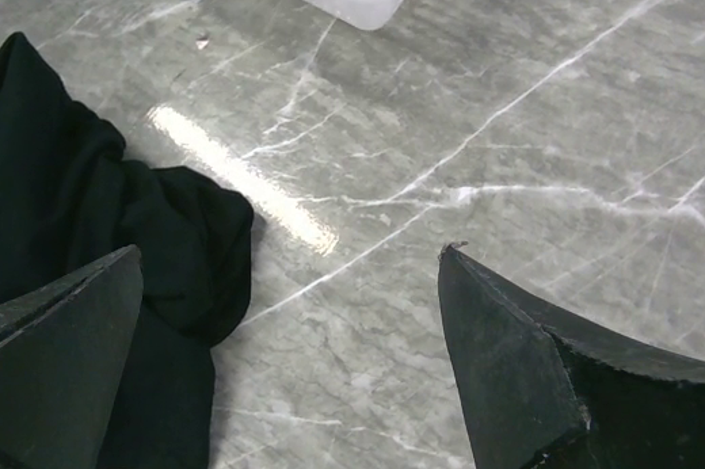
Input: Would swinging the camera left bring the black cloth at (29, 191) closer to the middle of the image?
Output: yes
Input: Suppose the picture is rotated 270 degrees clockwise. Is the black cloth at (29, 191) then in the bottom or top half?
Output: bottom
